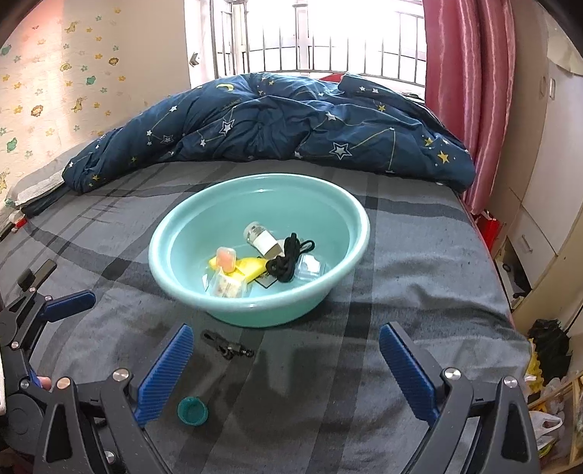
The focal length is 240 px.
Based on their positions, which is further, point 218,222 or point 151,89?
point 151,89

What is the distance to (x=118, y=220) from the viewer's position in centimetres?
49.6

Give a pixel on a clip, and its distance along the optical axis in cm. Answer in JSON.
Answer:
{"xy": [227, 345], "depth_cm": 22.6}

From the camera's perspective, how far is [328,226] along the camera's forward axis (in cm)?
34.4

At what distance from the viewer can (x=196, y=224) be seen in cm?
34.3

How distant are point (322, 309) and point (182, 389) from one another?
0.190 metres

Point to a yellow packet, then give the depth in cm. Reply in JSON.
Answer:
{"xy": [250, 267], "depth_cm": 32.7}

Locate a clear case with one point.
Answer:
(226,256)

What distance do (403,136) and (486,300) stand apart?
0.436 metres

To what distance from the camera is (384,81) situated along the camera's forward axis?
1387mm

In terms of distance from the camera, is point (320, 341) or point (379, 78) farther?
point (379, 78)

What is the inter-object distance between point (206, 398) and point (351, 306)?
0.655 ft

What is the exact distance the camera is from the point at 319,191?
353 mm

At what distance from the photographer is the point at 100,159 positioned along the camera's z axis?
0.674m

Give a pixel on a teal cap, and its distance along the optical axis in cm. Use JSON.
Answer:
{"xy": [192, 410], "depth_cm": 17.4}

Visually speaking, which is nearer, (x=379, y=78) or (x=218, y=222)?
(x=218, y=222)

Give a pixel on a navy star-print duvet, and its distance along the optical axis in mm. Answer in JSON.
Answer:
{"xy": [284, 124], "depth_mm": 617}

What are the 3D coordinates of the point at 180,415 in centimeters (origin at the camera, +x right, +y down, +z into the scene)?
(-10.9, 17.1, 16.2)

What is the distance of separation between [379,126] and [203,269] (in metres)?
0.530

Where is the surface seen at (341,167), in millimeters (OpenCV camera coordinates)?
(135, -192, 617)

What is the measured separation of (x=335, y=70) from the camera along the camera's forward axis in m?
1.461

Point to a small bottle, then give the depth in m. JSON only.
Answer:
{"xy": [261, 236], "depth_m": 0.355}

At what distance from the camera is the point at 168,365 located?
0.076 m
